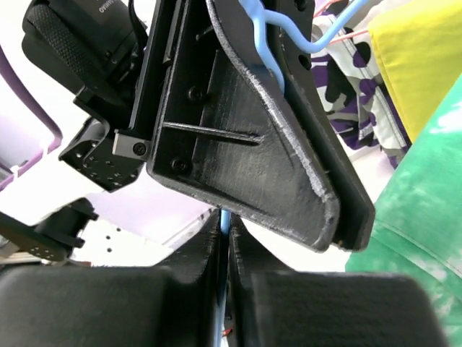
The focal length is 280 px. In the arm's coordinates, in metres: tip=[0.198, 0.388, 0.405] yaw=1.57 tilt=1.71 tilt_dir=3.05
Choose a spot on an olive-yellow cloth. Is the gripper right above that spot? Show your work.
Olive-yellow cloth: at (416, 37)
Going straight down, the gripper lands at: (223, 214)
Error right in the picture ≈ 0.158 m
Error up in the picture ≈ 0.150 m
Picture right, in the arm's axes = (cos(yaw), sin(yaw)) = (cos(1.57), sin(1.57)) = (0.001, 1.000)
Picture up, in the arm's axes = (-sin(yaw), cos(yaw)) = (-1.000, 0.001)
Move = error right × picture right + error up × picture up = 0.158 × (0.001, 1.000) + 0.150 × (-1.000, 0.001) = (-0.150, 0.158) m
New position = tip + move = (0.198, 0.388) + (-0.150, 0.158) = (0.048, 0.546) m
Distance to move = √((-0.150)² + 0.158²) = 0.218 m
Lined up (within 0.02 m)? 0.218 ≥ 0.02, so no
